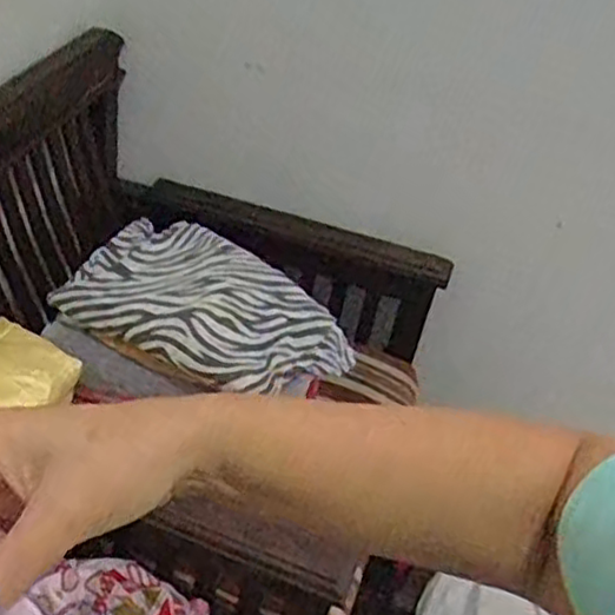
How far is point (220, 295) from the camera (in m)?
0.98
